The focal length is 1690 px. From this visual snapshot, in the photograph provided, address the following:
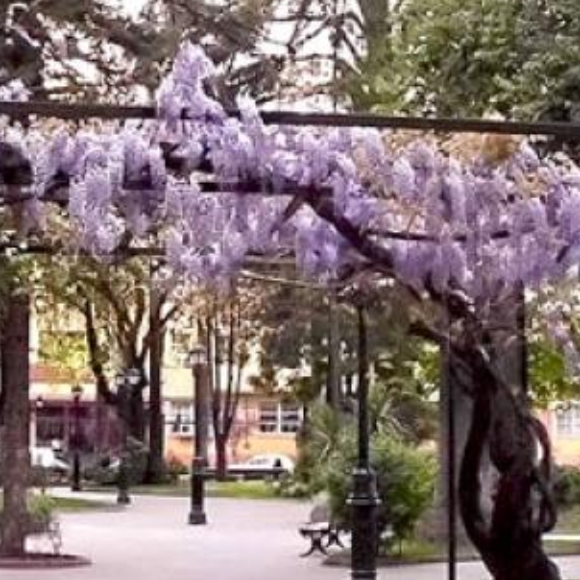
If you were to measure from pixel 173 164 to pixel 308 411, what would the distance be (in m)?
36.9

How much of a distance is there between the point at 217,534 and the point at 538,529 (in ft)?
59.2

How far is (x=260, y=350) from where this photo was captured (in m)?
57.8

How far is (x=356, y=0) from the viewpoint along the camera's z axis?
27.6m

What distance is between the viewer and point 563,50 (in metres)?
16.0

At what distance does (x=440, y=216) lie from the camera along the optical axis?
1061 centimetres

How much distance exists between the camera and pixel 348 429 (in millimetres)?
28886

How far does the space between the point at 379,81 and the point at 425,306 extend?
899cm

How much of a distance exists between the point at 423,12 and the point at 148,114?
1063 cm

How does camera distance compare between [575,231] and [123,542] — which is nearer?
[575,231]

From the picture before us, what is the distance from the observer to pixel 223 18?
2306cm

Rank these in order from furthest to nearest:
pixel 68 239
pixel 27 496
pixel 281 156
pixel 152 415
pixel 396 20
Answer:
pixel 152 415 → pixel 27 496 → pixel 396 20 → pixel 68 239 → pixel 281 156

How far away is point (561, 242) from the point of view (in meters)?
10.9

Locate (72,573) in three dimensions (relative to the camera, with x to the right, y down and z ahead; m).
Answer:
(-2.79, 3.63, 21.58)

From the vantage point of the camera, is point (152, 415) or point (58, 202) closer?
point (58, 202)

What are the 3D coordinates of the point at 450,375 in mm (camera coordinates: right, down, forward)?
(1323, 705, 13954)

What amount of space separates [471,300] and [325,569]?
11067 millimetres

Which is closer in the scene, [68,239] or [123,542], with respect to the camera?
[68,239]

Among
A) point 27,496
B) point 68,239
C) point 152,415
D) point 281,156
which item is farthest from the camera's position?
point 152,415

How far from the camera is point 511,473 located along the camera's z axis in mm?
11589

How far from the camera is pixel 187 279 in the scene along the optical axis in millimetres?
12066

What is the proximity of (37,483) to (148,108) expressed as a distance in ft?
119

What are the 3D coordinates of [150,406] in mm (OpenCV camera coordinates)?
(-4526, 3777, 54962)
